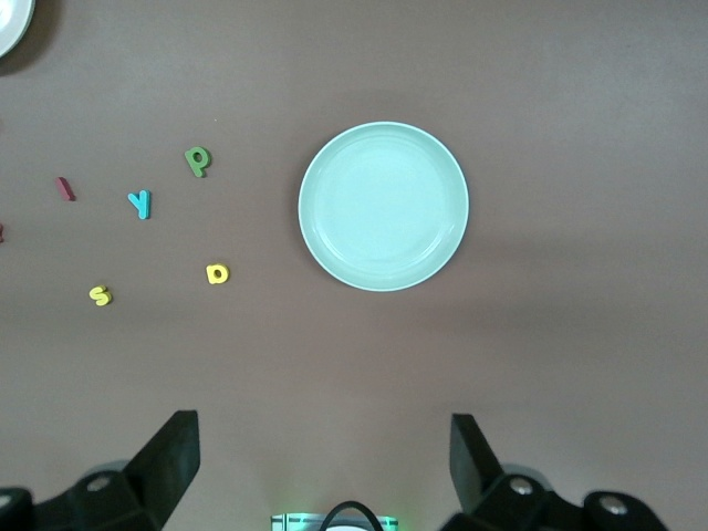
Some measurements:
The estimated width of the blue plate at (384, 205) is 0.197 m.
